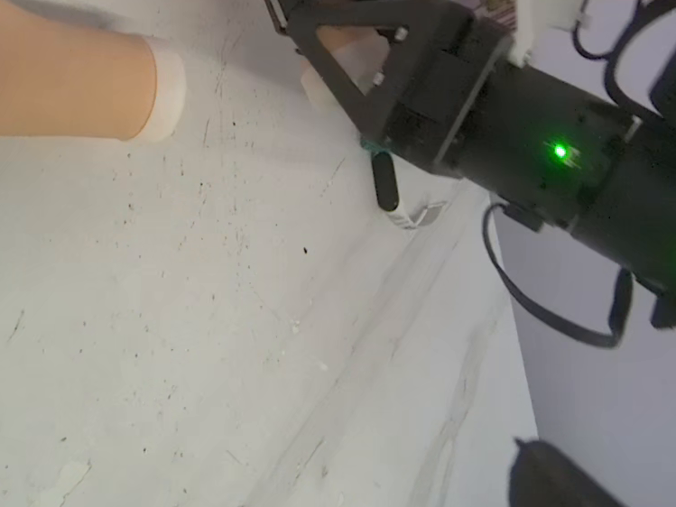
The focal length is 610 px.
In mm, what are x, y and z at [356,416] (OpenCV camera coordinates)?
(7, 100, 451)

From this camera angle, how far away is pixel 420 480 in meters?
0.514

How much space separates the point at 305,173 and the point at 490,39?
0.653 feet

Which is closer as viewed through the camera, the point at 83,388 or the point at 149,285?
the point at 83,388

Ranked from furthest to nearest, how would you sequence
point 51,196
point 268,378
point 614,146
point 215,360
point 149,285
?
1. point 268,378
2. point 215,360
3. point 149,285
4. point 614,146
5. point 51,196

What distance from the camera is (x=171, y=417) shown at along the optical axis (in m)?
0.304

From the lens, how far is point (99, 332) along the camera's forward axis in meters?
0.271

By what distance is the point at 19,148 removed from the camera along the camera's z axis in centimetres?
24.1

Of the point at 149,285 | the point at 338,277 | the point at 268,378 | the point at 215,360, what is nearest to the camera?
the point at 149,285

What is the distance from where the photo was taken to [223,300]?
1.132ft

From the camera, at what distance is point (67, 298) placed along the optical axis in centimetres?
25.7

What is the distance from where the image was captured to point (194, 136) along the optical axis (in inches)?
13.32

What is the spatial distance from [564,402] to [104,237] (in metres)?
0.659

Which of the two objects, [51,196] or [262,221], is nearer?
[51,196]

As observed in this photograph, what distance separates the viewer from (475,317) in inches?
26.42

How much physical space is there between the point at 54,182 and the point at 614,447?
2.328ft

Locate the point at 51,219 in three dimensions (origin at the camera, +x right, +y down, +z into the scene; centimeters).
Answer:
(-12.7, -1.3, 25.2)

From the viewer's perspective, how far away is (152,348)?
0.975 ft

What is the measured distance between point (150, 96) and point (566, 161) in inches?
6.98

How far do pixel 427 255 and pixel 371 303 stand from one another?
4.80 inches

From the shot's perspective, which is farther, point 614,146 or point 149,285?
point 149,285

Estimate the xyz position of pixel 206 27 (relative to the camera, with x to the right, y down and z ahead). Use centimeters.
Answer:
(-8.2, -13.2, 35.8)

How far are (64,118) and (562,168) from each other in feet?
0.679
